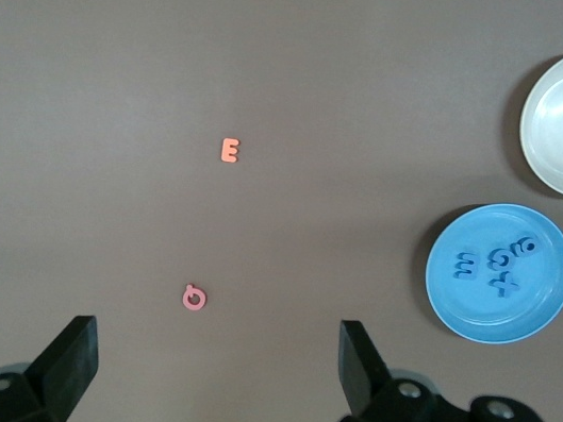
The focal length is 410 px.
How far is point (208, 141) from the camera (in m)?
0.577
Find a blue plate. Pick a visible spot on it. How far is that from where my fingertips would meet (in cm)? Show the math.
Where the fingertips would meet: at (219, 339), depth ≈ 16.4 cm
Blue plate: at (500, 262), depth ≈ 57.1 cm
Forward = object depth − fingertip depth = 57.1 − 16.4 = 40.7 cm
Right of the fingertips ≈ 36.7 cm
Down from the fingertips ≈ 4.7 cm
Straight-line distance = √(forward² + right² + down²) = √(40.7² + 36.7² + 4.7²) = 55.0 cm
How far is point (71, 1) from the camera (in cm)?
56.3
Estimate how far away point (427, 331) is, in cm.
59.4
